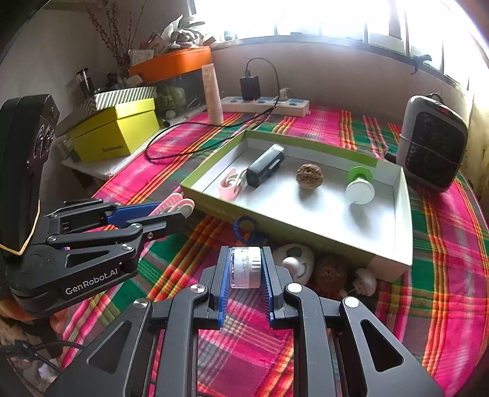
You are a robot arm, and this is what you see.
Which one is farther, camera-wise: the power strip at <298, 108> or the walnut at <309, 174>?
power strip

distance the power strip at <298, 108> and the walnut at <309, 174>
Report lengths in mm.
260

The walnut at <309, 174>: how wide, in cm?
3.2

